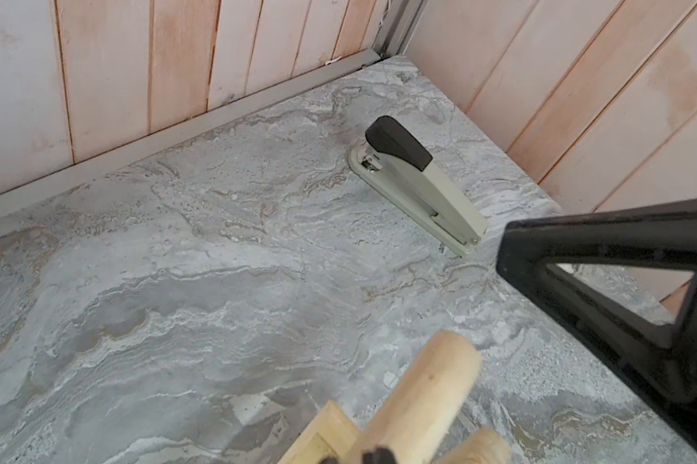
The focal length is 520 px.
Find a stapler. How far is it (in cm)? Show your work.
Position in the image: (418, 182)
Opposite edges: (365, 138), (482, 234)
Size in the image = sqrt((482 - 365)^2 + (234 - 138)^2) = 151 px
True size: about 14.0 cm
Distance = focal length * true size / size in the image = 520 * 14.0 / 151 = 48.2 cm
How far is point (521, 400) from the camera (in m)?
0.439
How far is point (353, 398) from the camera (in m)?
0.389
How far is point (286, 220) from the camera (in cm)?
46.1
